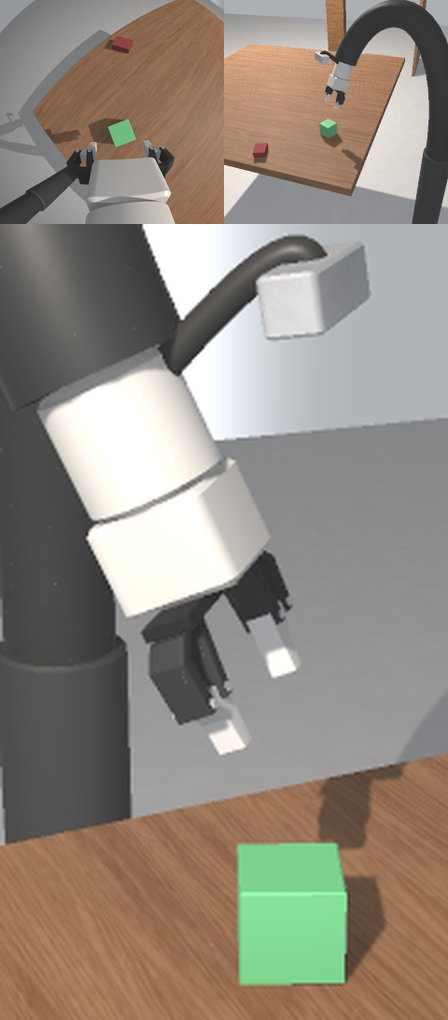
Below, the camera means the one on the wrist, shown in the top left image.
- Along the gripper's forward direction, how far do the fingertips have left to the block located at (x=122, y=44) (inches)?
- 7.6 in
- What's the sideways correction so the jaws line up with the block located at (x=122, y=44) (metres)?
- 0.020 m right
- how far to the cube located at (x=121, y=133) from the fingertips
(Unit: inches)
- 2.9 in
